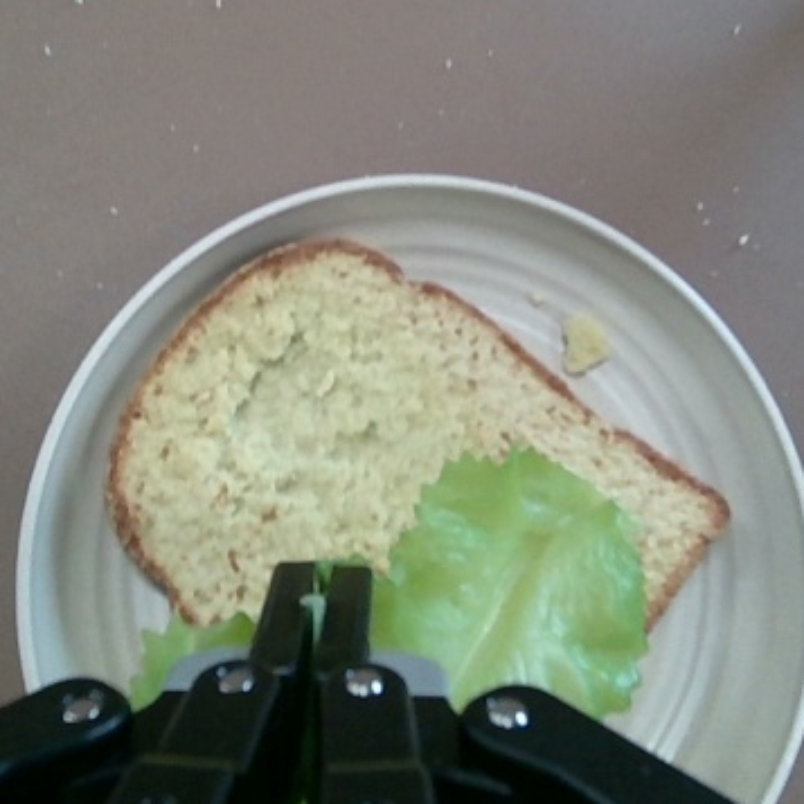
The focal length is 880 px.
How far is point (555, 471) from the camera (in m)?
0.19
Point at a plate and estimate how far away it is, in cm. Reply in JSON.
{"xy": [739, 438], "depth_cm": 24.4}
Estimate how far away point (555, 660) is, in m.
0.18
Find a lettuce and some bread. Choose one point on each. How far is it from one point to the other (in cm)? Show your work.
Lettuce: pixel (525, 573), depth ≈ 18.0 cm
Bread: pixel (314, 438), depth ≈ 22.5 cm
Offset across the image ≈ 5.2 cm
Depth offset = 22.5 − 18.0 = 4.5 cm
Distance = √(offset across the image² + depth offset²) = √(5.2² + 4.5²) = 6.9 cm
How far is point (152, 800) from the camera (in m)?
0.09
